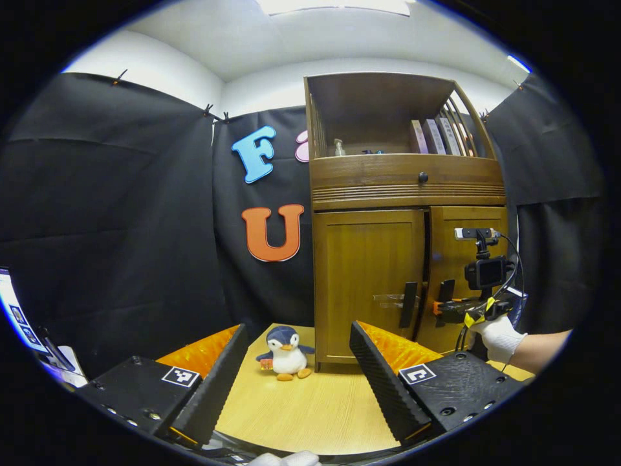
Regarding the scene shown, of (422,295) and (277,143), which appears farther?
(277,143)

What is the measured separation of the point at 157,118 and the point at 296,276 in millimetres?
1071

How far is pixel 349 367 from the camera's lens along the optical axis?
22.17 inches

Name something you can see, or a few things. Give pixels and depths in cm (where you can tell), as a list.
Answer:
- wooden table (310, 414)
- penguin toy (284, 353): 51.0 cm
- shoe cabinet (404, 194): 44.0 cm

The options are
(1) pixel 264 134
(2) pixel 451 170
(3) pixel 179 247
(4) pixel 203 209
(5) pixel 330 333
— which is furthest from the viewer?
(1) pixel 264 134

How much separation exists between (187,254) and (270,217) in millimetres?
426

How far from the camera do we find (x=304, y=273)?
0.936m

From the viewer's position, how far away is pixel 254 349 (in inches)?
25.88

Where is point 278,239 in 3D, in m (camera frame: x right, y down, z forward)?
(-0.148, 0.032, 0.951)

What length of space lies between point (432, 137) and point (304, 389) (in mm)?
1053

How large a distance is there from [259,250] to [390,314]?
2.242 feet

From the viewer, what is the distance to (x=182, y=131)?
72.7 cm

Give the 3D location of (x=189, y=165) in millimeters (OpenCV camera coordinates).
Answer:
(-543, -352, 779)

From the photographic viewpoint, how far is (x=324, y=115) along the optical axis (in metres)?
0.746

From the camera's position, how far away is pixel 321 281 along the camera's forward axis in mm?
492

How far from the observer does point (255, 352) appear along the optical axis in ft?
2.096

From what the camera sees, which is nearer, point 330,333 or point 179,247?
point 330,333

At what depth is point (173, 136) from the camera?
0.690 m
